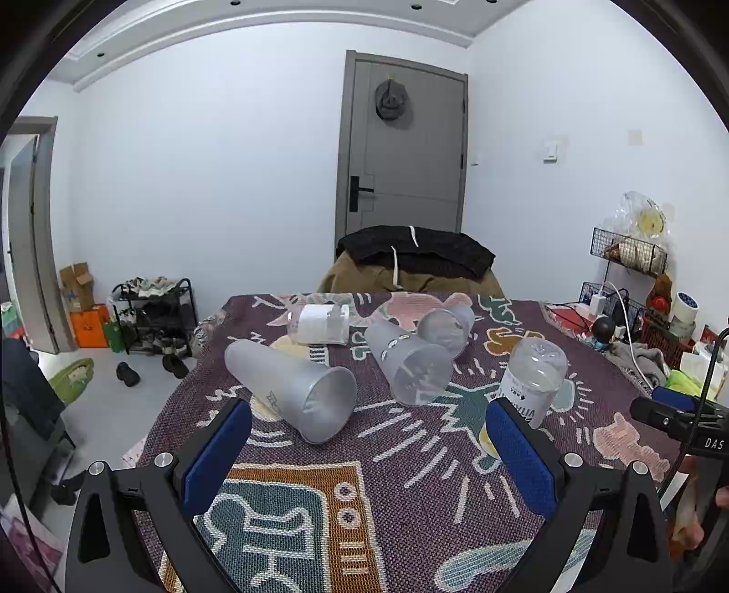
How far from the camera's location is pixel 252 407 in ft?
1.034

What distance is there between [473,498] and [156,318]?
1960mm

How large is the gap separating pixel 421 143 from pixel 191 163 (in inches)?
59.05

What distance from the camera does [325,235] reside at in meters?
1.714

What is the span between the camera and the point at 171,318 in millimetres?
1499

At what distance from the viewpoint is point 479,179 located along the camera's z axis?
1537 mm

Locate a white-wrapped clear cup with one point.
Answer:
(321, 324)

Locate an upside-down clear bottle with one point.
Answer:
(531, 381)

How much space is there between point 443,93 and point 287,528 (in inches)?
85.95

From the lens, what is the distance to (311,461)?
25.0cm

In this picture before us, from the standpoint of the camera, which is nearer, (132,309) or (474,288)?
(474,288)

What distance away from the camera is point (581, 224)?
83.9 cm

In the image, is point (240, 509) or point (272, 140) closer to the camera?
point (240, 509)

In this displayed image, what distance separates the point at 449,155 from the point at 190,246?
183.5 cm

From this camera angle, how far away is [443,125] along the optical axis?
1523mm

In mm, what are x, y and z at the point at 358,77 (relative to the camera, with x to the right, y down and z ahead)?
(-52, -1516, 1298)

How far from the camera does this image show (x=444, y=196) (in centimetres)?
173.8

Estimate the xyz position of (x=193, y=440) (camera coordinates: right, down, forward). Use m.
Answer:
(-0.057, 0.040, 0.073)

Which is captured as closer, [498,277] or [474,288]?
[474,288]
